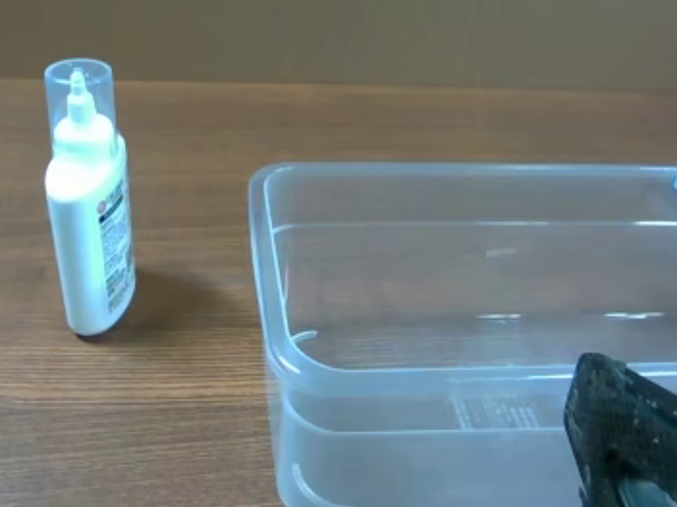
Quick one: in the image, is the small white bottle right of the container at pixel (456, 274) or left of it?
=> Left
Picture-wise, does getting the container at pixel (456, 274) to the small white bottle require moving it down or up?
=> Up
Looking at this image, if the gripper moves 30 cm forward, will the fingertips travel beyond the small white bottle?
=> Yes
do the fingertips undershoot the container at pixel (456, 274) when the gripper goes 9 cm forward?
=> Yes
